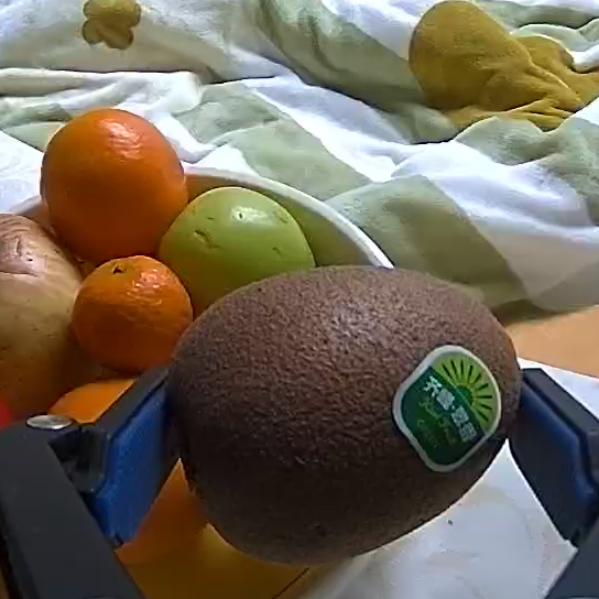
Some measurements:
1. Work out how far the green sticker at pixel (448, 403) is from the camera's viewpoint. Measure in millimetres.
Roughly 117 millimetres
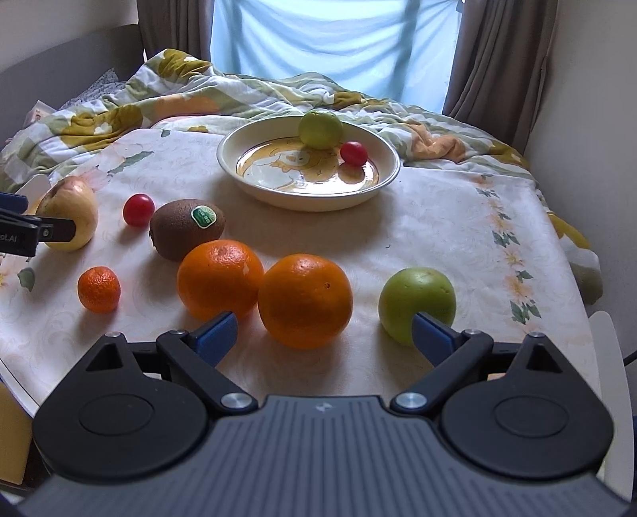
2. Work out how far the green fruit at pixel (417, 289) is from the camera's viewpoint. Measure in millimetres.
Roughly 170 millimetres
